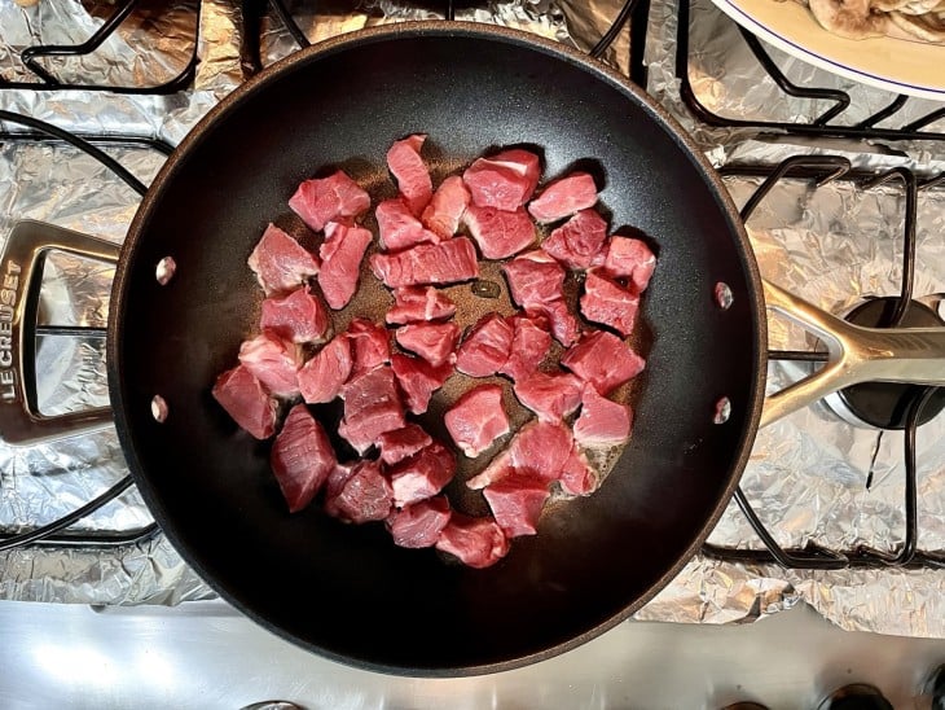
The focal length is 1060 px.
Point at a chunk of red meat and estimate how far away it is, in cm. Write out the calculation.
Location: (427, 264)
Edge pixels: (374, 271), (475, 258)
Apparent span = sqrt((475 - 374)**2 + (271 - 258)**2) = 102 px
True span ~ 5.1 cm
Distance from the camera = focal length * true span / apparent span = 1060 * 5.1 / 102 = 53.0 cm
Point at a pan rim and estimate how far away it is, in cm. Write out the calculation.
Location: (484, 36)
Edge pixels: (132, 228), (759, 410)
Apparent span = sqrt((759 - 132)**2 + (410 - 228)**2) = 653 px
True span ~ 29.1 cm
Distance from the camera = focal length * true span / apparent span = 1060 * 29.1 / 653 = 47.2 cm
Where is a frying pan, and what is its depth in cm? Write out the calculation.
Location: (222, 309)
Edge pixels: (196, 127), (667, 578)
Apparent span = sqrt((667 - 196)**2 + (578 - 127)**2) = 652 px
True span ~ 31.8 cm
Distance from the camera = focal length * true span / apparent span = 1060 * 31.8 / 652 = 51.7 cm
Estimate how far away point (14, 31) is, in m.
0.528
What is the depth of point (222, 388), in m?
0.514
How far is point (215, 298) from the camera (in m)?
0.523
